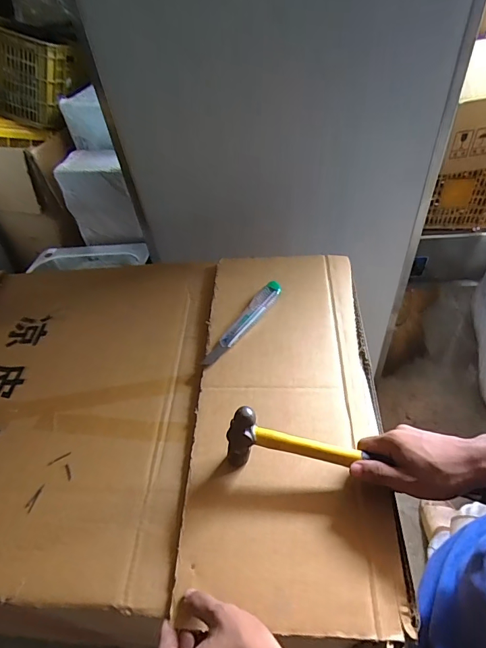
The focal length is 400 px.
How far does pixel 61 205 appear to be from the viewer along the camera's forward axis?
5.732 feet

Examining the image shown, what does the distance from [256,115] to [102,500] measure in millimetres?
666

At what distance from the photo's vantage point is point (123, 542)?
46.6 centimetres

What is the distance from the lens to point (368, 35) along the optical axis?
1.845 ft

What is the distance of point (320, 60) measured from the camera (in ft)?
1.925

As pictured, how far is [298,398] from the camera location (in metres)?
0.563

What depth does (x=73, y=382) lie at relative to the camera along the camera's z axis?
2.091ft

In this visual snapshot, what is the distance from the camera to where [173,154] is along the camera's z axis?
0.823 m

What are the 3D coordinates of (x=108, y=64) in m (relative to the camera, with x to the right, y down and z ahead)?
(-0.229, -0.441, 0.685)

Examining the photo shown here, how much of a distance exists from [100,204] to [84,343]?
3.128ft

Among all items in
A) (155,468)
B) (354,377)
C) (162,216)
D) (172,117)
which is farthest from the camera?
(162,216)

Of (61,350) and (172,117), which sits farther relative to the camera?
(172,117)

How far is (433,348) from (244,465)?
4.682 feet

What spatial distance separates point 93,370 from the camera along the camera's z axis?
64.7cm

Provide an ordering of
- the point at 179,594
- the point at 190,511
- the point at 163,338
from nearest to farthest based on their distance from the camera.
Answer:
the point at 179,594, the point at 190,511, the point at 163,338

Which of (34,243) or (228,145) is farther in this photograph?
(34,243)

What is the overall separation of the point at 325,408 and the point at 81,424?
349 mm

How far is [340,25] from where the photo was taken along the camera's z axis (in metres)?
0.513

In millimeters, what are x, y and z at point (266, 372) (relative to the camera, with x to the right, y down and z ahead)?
(35, 71, 591)

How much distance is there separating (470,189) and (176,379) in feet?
4.769

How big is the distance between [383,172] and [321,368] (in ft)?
1.849

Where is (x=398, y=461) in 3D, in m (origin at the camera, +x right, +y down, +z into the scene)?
(0.167, 0.147, 0.432)

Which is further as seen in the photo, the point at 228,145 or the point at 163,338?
the point at 228,145
